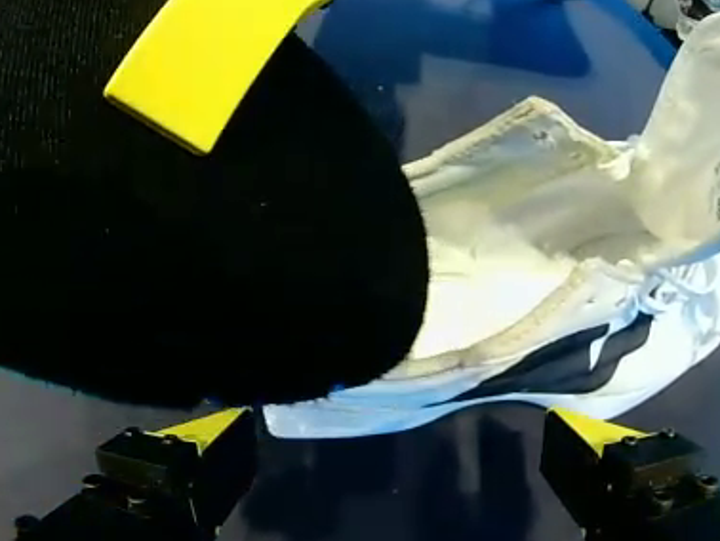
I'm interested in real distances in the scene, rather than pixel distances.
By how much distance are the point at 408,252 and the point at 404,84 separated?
24.3 cm

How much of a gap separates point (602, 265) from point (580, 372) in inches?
2.43

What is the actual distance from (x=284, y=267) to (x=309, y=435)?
13.4cm

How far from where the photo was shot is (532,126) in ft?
0.362

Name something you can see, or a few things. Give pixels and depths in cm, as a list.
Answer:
- shoe (599, 273): 8.9 cm

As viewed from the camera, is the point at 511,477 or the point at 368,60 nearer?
the point at 511,477

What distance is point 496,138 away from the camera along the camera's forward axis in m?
0.118

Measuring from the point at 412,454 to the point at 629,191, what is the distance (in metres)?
0.148

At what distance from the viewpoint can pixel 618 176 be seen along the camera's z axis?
11.9 centimetres

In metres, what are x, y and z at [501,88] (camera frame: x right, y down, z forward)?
(0.111, -0.147, 0.285)

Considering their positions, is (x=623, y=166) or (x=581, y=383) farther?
(x=581, y=383)

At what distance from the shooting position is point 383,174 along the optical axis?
0.303 ft

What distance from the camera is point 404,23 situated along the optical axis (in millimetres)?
335

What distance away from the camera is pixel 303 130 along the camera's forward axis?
3.02 inches

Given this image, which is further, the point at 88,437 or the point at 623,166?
the point at 88,437

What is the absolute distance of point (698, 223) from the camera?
10.3cm

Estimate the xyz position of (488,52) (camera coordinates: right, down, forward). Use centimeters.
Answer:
(11.1, -19.6, 31.0)

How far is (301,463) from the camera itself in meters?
0.174
